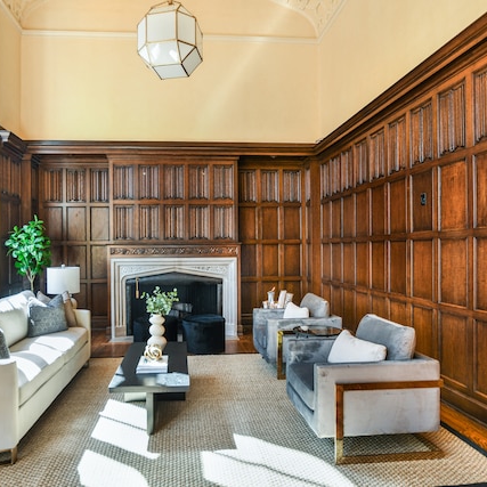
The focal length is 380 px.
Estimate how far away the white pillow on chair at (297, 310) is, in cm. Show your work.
Opposite edges: (283, 311), (309, 310)
True span ~ 30.3 cm
Span in pixels = sqrt((309 - 283)**2 + (311 - 310)**2) = 26 px
Distance = focal length * true span / span in pixels = 380 * 30.3 / 26 = 442.8 cm
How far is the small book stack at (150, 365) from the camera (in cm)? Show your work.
Opposite edges: (137, 365), (168, 364)
True span ~ 27.7 cm
Span in pixels = sqrt((168 - 137)**2 + (365 - 364)**2) = 31 px
Distance = focal length * true span / span in pixels = 380 * 27.7 / 31 = 339.5 cm
